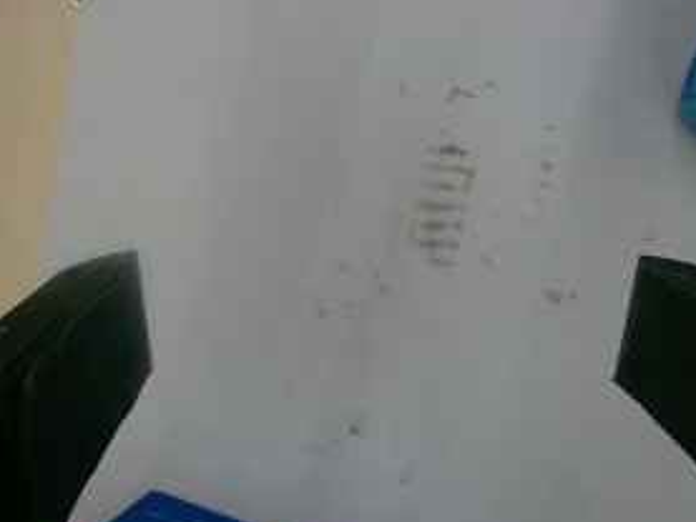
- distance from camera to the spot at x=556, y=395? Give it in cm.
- 31.9 cm
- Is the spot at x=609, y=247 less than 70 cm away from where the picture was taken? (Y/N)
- Y
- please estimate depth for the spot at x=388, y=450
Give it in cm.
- 33.8 cm
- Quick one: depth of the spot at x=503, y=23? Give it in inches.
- 12.4 in
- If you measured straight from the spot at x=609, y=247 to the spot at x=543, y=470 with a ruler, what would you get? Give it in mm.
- 135 mm
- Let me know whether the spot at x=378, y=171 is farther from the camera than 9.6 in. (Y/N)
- Y
